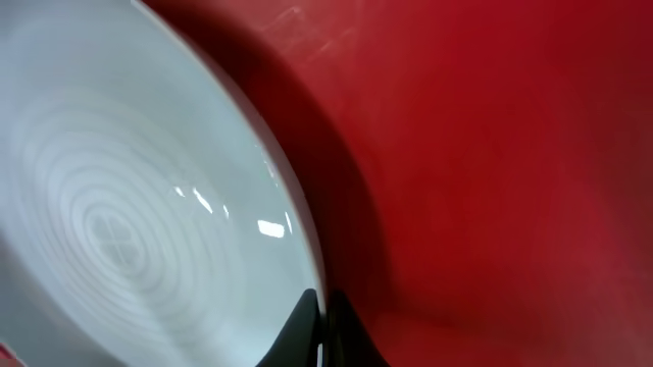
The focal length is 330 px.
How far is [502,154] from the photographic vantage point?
0.076m

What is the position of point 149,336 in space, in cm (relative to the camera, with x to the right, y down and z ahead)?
(-7.9, 7.0, 14.9)

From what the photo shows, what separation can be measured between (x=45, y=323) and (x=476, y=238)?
0.204 metres

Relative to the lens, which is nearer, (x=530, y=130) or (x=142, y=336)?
(x=530, y=130)

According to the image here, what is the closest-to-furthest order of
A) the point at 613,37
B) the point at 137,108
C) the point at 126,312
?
the point at 613,37
the point at 137,108
the point at 126,312

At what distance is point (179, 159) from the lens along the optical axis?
0.349 feet

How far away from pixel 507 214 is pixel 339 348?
5.1 cm

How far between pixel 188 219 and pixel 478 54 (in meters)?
0.100

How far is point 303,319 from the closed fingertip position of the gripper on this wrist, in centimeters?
2.4

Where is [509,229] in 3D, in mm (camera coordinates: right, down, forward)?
(46, 12, 81)

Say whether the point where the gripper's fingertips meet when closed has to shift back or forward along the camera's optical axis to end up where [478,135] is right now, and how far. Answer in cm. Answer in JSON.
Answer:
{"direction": "back", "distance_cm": 1.9}

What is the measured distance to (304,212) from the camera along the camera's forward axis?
95 mm

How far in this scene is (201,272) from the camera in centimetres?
12.1

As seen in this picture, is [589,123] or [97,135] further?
[97,135]

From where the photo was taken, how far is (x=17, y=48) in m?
0.113

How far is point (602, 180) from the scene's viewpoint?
0.071 meters

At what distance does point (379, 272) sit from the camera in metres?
0.098

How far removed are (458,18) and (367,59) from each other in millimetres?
21

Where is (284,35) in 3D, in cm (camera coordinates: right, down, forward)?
(-1.0, -3.7, 8.3)

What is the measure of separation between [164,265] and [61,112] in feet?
0.219

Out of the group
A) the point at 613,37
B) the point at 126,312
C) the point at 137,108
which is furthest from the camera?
the point at 126,312

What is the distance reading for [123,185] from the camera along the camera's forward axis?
0.120 metres

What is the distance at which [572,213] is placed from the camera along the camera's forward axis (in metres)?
0.075

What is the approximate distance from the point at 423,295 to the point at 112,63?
0.385ft

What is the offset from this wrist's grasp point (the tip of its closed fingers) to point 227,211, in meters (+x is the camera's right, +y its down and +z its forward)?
(-0.031, -0.025, 0.012)

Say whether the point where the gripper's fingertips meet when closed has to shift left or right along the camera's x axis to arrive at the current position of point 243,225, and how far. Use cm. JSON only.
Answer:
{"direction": "left", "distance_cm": 2.5}
